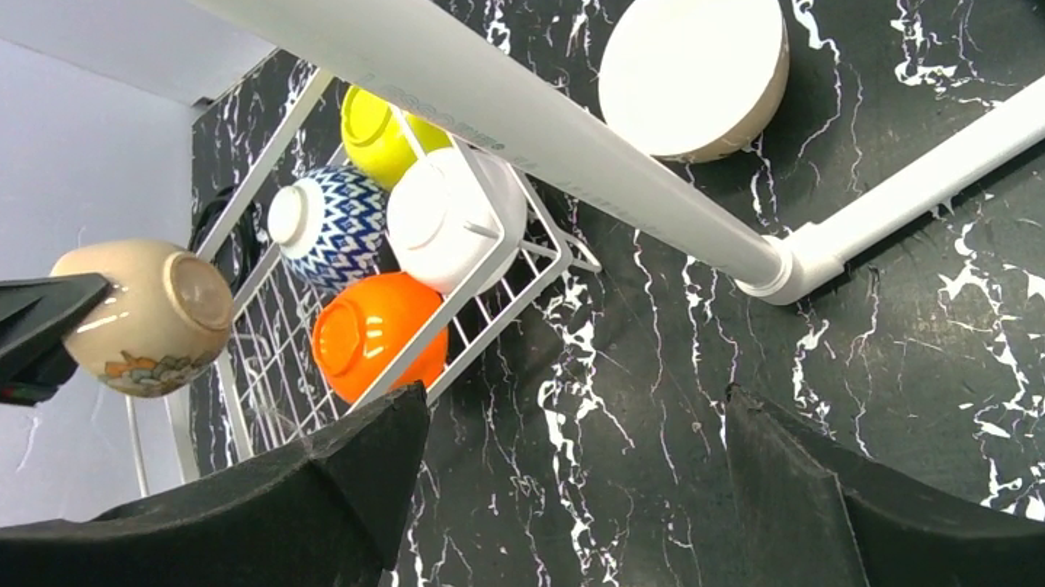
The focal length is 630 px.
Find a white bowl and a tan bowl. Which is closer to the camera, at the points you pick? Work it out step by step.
White bowl: at (695, 55), depth ≈ 36.6 cm
Tan bowl: at (151, 334), depth ≈ 40.6 cm
Depths: 36.6 < 40.6
Answer: white bowl
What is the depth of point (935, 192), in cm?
31.8
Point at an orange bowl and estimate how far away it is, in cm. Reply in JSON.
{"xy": [378, 313], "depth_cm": 45.1}
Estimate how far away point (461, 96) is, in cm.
15.1
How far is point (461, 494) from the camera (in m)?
0.508
